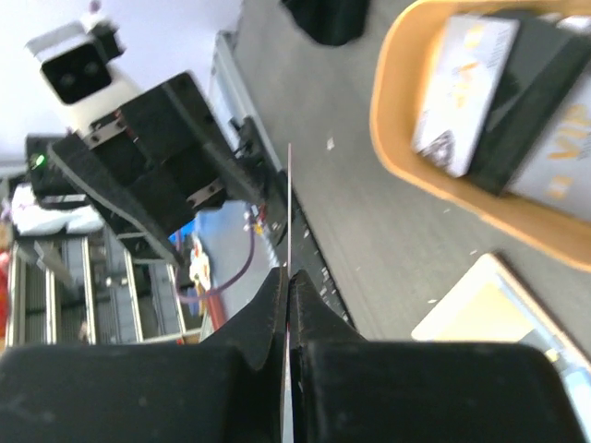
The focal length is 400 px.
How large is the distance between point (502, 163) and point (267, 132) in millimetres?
389

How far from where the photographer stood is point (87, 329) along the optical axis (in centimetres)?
376.9

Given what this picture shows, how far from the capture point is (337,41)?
0.348 m

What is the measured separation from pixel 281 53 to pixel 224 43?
24.4 centimetres

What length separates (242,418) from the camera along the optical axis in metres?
0.044

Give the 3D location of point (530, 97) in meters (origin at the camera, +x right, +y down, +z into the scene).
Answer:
(0.118, -0.062, 0.199)

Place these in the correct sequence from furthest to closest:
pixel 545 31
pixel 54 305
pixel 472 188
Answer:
pixel 54 305, pixel 472 188, pixel 545 31

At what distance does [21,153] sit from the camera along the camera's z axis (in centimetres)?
74.9

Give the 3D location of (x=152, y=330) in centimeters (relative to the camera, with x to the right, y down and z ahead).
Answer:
(-139.2, 106.8, 387.5)

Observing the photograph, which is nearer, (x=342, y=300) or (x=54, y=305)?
(x=342, y=300)

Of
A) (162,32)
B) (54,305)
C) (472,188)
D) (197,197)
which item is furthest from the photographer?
(54,305)

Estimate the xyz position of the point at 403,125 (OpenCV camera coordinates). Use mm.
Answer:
(75, -67, 278)

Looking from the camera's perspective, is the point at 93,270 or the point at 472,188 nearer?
the point at 472,188

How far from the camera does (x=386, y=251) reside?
0.345m

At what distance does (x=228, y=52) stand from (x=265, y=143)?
21.6 centimetres

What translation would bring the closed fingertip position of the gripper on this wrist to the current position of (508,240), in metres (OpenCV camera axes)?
(0.130, -0.009, 0.088)

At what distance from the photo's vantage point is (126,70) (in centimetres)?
70.6

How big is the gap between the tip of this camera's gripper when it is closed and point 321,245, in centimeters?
30.5

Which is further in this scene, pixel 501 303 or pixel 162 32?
pixel 162 32

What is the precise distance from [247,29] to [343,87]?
28.5cm

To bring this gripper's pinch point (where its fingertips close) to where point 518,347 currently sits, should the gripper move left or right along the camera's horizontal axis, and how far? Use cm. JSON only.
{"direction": "right", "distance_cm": 2.2}

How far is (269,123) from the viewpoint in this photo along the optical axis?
21.61 inches

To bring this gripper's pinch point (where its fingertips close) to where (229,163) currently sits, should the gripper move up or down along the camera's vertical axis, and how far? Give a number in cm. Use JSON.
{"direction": "up", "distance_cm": 6.1}

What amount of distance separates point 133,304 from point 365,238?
13.338 ft

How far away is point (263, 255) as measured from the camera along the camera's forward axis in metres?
0.617

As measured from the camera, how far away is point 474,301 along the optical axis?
0.264 metres
